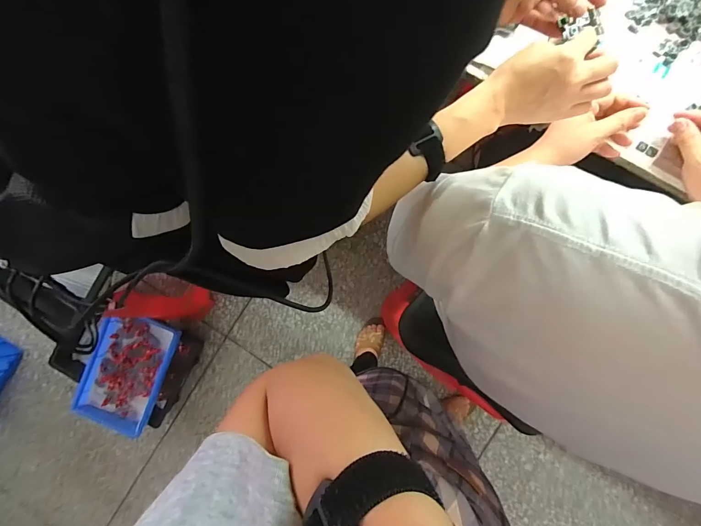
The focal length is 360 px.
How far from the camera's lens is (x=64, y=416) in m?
1.29

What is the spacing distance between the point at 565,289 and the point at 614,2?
0.52 metres

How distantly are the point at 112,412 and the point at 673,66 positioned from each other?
1562mm

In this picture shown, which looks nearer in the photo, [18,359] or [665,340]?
[665,340]

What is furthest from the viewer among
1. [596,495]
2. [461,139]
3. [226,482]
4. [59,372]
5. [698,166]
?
[59,372]

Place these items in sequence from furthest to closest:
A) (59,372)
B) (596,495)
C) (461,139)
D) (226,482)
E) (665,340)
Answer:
(59,372) → (596,495) → (461,139) → (665,340) → (226,482)

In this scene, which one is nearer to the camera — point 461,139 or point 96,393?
point 461,139

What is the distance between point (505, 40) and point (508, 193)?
36.9 cm

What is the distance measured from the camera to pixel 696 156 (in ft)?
1.45

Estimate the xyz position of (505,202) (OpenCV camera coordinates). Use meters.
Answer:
(0.115, -0.045, 0.268)

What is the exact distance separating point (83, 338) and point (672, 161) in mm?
1530

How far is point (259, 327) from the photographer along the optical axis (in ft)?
4.08

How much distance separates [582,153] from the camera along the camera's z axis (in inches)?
18.24

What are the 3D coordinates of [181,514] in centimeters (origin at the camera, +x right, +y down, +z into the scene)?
(-8.1, 12.1, 17.4)

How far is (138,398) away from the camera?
115.5cm

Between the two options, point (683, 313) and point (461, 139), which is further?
point (461, 139)

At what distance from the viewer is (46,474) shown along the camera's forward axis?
4.123ft

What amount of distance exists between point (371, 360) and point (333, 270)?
1.051ft

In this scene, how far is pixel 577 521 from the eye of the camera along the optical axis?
111.6 centimetres

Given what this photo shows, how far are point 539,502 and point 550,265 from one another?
1248 mm

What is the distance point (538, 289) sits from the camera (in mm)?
248

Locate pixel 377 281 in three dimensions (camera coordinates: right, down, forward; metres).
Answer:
(0.090, 0.061, 1.214)

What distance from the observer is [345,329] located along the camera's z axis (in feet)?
3.99
